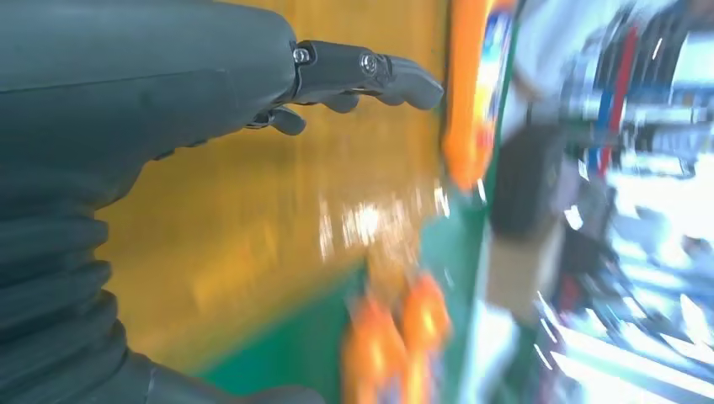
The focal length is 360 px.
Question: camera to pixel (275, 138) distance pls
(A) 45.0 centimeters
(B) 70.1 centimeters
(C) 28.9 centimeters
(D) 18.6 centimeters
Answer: C

